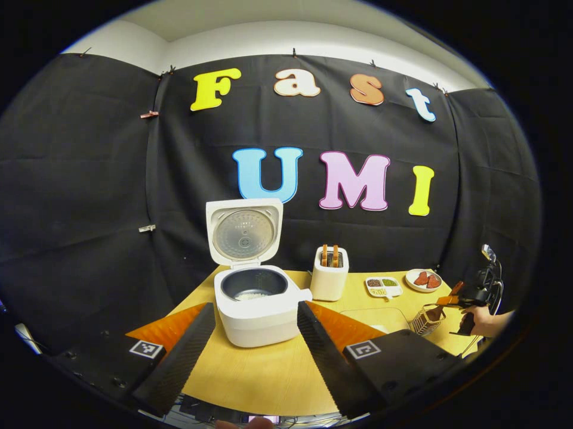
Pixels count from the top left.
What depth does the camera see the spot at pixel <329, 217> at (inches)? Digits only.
35.3
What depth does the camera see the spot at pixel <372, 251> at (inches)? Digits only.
33.9
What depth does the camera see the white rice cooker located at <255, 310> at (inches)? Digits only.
13.5
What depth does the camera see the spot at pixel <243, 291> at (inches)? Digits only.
23.6
